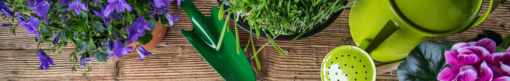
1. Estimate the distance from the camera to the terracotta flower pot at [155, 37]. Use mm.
532 mm
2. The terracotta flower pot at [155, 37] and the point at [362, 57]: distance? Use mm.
357 mm
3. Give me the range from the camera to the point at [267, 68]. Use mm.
579 mm
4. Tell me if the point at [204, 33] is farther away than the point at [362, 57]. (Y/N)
Y
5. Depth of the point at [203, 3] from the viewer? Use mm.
595 mm
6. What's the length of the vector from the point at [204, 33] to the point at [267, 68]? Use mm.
144 mm
